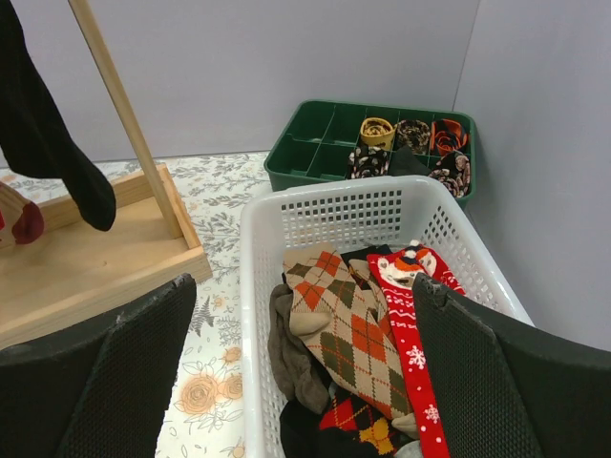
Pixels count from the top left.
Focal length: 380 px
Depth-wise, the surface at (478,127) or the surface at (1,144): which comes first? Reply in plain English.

For the surface at (478,127) versus the surface at (1,144), closer to the camera is the surface at (1,144).

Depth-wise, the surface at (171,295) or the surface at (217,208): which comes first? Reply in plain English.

For the surface at (171,295) versus the surface at (217,208), closer to the camera is the surface at (171,295).

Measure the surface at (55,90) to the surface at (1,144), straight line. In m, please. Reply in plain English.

The surface at (55,90) and the surface at (1,144) sit about 0.451 m from each other.

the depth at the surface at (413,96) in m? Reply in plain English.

In camera coordinates, the surface at (413,96) has a depth of 0.709 m.

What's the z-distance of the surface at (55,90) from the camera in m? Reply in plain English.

From where the picture was taken, the surface at (55,90) is about 0.659 m away.

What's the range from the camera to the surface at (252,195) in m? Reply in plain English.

The z-distance from the camera to the surface at (252,195) is 0.656 m.

